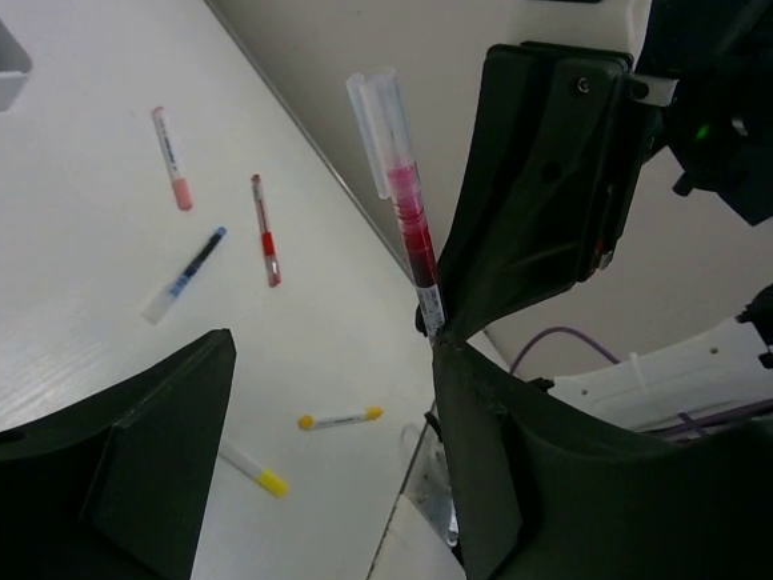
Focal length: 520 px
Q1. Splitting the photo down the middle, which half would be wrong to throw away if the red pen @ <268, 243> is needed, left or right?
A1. left

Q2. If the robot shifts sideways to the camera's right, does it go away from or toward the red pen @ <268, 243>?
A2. away from

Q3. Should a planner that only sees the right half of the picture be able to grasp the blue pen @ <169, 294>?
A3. no

